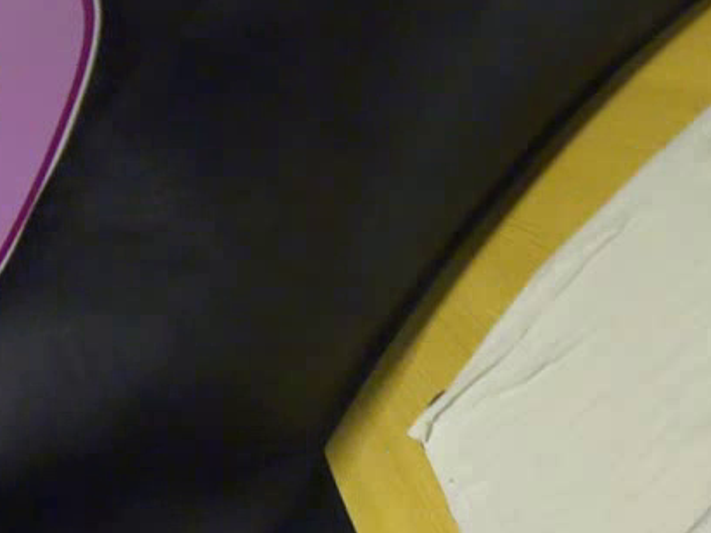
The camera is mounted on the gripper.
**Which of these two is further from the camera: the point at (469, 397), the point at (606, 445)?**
the point at (469, 397)

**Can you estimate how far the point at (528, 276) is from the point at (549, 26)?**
8.1 inches

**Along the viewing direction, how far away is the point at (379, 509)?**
14.7 inches

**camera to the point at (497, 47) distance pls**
13.7 inches

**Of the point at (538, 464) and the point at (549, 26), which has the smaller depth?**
the point at (538, 464)

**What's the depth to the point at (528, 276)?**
14.3 inches

